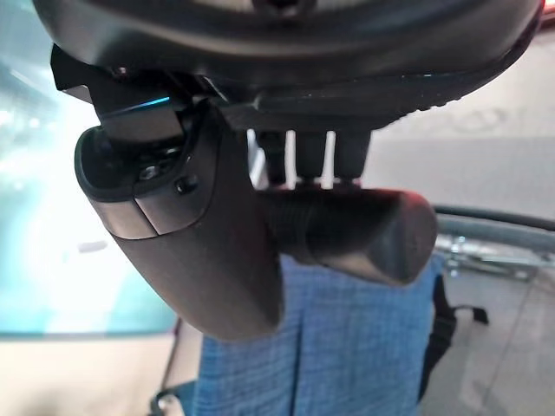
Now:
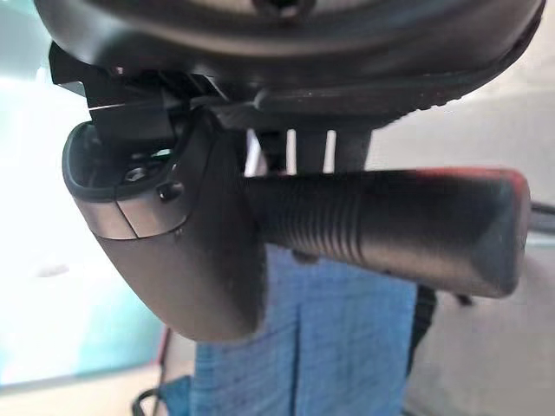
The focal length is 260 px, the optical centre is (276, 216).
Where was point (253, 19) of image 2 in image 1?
on the gripper
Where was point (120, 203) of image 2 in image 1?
moved
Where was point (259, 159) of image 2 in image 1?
hidden
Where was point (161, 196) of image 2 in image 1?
moved
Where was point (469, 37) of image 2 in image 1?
on the gripper
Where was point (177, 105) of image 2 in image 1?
on the gripper
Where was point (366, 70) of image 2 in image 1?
on the gripper
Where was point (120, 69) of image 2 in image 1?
on the gripper
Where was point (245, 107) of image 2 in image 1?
on the gripper
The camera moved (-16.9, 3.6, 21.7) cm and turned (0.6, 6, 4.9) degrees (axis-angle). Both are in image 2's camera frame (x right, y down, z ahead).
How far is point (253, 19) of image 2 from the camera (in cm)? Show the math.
Same point in image 1: it moves with the camera, so can't triangulate
Estimated depth ≈ 4.0 cm
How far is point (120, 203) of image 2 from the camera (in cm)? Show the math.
Same point in image 1: it moved, so can't triangulate
Estimated depth ≈ 5.2 cm
